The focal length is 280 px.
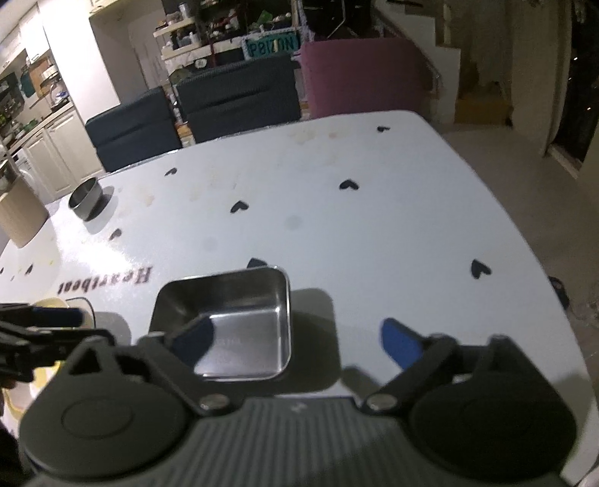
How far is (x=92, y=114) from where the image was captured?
162.9 centimetres

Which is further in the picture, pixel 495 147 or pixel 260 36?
pixel 495 147

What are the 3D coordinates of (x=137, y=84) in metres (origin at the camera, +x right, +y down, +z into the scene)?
(-1.318, -1.325, 1.779)

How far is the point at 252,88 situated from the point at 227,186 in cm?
51.4

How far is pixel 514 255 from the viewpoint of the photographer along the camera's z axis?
27.8cm

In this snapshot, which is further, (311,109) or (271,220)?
(311,109)

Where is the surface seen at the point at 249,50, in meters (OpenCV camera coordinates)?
(-0.327, -1.262, 1.515)

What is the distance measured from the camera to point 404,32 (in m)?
1.403

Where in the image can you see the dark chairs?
(237,99)

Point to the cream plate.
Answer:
(50, 305)

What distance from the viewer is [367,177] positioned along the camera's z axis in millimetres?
409

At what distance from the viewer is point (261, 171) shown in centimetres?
46.0

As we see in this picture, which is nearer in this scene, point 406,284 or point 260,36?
point 406,284

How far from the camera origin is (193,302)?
0.870 ft

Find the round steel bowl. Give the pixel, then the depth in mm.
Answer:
(84,202), 447 mm

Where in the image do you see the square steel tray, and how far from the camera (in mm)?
(229, 320), 282 mm

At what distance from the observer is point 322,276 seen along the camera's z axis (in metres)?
0.305

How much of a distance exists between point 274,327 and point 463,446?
243 millimetres

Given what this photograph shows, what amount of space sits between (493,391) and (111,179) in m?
0.757

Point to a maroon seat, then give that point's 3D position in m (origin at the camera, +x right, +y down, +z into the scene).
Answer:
(359, 76), at (0.356, -1.015, 1.479)

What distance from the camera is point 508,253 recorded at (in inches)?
11.08

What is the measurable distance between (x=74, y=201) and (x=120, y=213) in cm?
15.3
